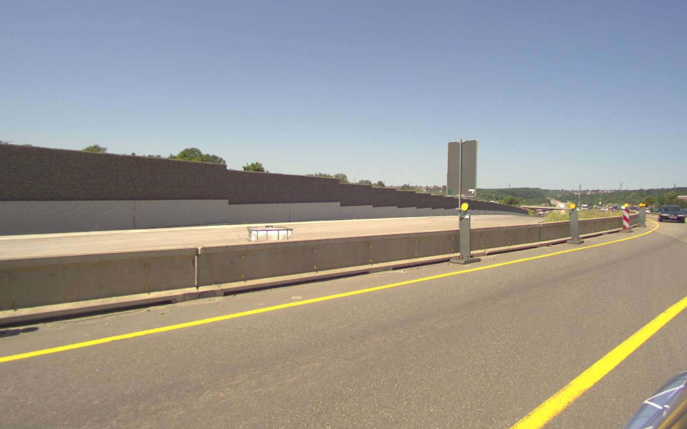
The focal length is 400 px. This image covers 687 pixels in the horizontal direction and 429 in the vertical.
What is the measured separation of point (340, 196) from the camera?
2100 inches

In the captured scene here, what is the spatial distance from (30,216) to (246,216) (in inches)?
691

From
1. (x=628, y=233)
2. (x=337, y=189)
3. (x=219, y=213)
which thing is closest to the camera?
(x=628, y=233)

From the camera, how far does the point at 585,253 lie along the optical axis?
1184cm

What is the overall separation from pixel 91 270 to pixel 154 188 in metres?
26.5

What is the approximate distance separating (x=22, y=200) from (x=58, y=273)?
22.5 meters

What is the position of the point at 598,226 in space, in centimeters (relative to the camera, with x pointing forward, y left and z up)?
(1861, -1162, -51)

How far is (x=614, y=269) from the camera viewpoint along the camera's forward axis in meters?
8.93

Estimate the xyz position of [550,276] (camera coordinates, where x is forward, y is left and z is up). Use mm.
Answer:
(8238, -4169, -1196)

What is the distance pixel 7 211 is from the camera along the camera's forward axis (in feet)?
70.5

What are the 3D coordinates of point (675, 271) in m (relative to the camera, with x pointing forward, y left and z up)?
(8.74, -7.08, -1.16)

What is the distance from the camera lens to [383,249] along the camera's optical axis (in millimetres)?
8939

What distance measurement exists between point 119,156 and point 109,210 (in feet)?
11.7

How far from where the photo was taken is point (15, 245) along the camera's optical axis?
1524cm

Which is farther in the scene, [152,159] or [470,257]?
[152,159]

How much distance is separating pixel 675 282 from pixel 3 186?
93.3 ft

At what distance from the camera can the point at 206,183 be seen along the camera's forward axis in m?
33.7

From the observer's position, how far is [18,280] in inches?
191

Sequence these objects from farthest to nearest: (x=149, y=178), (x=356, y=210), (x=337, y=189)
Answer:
(x=356, y=210)
(x=337, y=189)
(x=149, y=178)

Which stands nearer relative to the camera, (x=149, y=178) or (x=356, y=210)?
(x=149, y=178)

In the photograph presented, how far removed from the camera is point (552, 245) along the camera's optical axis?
13.8 meters

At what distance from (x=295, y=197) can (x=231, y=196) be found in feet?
31.6
